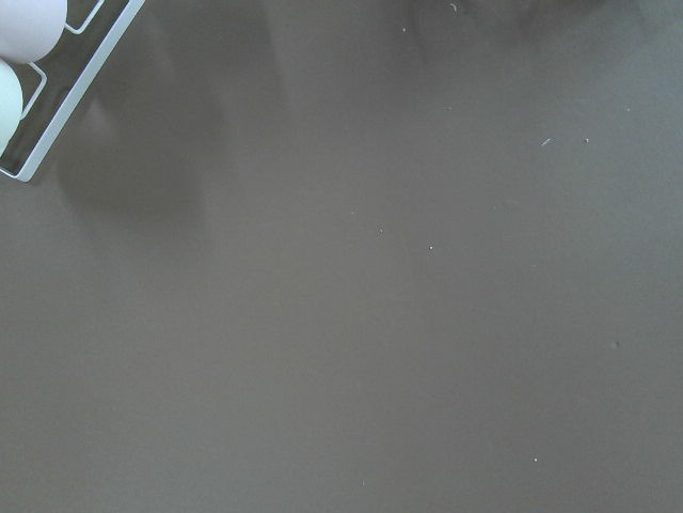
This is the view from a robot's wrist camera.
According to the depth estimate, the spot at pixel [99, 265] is 15.8 inches from the camera.
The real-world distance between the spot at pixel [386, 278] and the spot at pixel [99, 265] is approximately 9.1 inches.
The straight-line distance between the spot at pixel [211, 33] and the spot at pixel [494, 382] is 14.4 inches.
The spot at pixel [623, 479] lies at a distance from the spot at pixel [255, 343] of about 11.8 inches.
